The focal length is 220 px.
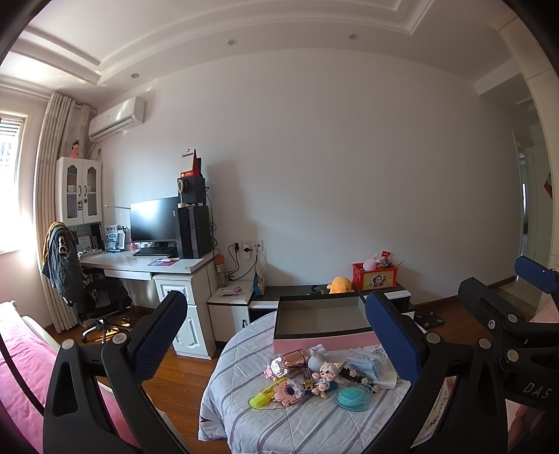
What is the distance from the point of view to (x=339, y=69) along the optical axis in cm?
151.1

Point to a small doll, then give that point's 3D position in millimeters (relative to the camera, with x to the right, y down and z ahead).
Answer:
(325, 377), at (97, 283, 333)

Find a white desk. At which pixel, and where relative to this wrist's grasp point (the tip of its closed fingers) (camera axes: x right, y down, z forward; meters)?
[154,270], offset (-0.780, 0.230, 1.100)

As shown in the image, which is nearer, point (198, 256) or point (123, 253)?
point (198, 256)

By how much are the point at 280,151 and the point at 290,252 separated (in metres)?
0.808

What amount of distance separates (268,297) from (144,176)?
1586mm

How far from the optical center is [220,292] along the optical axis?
4.958 feet

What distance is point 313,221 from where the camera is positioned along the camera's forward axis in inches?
65.26

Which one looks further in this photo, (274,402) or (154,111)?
(154,111)

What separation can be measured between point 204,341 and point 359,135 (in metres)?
1.973

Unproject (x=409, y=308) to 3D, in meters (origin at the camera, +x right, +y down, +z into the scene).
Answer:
(1.011, 0.588, 1.303)

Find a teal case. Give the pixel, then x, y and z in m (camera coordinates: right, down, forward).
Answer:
[353, 397], at (0.139, 0.297, 0.275)

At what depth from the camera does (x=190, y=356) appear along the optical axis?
4.277 feet

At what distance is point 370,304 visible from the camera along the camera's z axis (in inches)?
3.95

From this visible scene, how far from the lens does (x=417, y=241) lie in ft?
5.242

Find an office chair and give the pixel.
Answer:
[80,283]

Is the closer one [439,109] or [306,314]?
[306,314]

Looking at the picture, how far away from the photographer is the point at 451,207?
60.40 inches

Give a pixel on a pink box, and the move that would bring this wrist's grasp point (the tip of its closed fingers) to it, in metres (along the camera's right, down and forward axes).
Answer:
(323, 341), offset (0.118, 0.233, 0.328)

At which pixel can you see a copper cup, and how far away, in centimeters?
(295, 357), 40.3 centimeters

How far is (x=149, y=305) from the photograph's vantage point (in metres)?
1.929

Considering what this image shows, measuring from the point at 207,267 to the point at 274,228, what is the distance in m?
0.596

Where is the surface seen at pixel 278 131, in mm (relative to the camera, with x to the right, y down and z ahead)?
(29, -795, 1619)
